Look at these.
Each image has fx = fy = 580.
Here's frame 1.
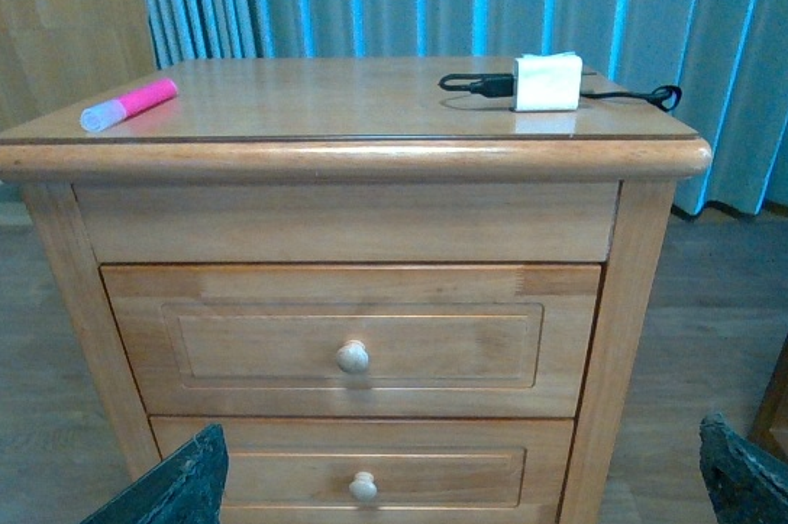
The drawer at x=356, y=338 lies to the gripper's left.
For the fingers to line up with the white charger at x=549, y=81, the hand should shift 9.5 cm right.
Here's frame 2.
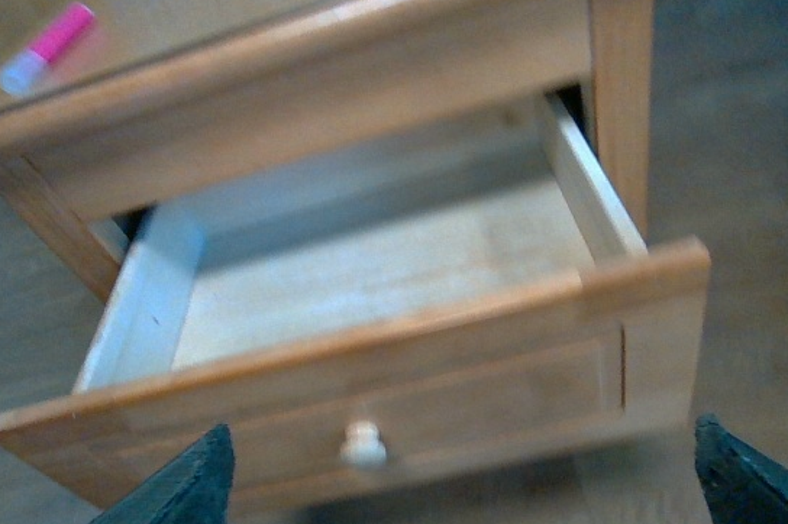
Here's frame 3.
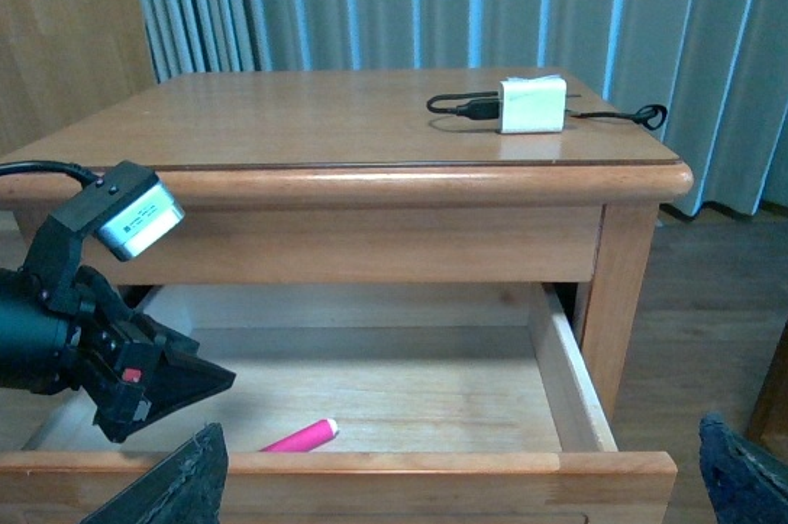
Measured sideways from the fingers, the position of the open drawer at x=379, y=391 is 3.3 cm left.
